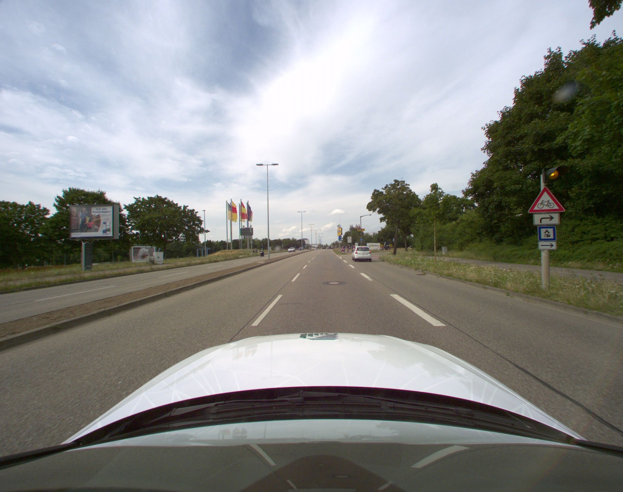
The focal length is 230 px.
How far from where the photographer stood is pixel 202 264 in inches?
1065

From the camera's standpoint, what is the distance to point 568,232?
1248cm

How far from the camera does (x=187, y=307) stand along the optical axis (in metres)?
5.94

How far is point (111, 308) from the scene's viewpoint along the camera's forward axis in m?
5.47

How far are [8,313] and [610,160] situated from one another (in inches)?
676

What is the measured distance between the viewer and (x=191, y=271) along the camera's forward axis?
18.2 metres

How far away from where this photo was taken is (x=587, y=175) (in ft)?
36.3

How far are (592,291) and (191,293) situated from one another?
11160 mm

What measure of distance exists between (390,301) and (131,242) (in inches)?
2164

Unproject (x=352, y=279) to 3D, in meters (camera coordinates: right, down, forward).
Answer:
(1.73, 1.59, 10.89)

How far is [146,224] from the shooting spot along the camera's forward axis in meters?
40.5

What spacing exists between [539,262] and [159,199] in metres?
53.4

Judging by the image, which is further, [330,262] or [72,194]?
[72,194]

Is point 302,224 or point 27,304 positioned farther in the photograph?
point 302,224

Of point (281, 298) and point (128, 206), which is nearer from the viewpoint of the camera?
point (281, 298)

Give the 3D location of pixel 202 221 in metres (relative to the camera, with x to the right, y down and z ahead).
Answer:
(-23.15, -4.62, 47.84)

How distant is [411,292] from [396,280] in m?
2.62

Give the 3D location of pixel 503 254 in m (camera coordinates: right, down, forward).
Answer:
(13.50, 0.72, 16.81)

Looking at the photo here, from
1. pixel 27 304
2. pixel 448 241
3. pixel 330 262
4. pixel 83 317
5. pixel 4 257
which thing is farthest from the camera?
pixel 4 257

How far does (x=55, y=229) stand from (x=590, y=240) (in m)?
59.4

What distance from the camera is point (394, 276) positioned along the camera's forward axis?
37.8ft

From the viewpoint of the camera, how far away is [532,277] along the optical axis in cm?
789

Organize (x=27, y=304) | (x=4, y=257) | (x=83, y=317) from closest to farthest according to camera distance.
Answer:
1. (x=83, y=317)
2. (x=27, y=304)
3. (x=4, y=257)
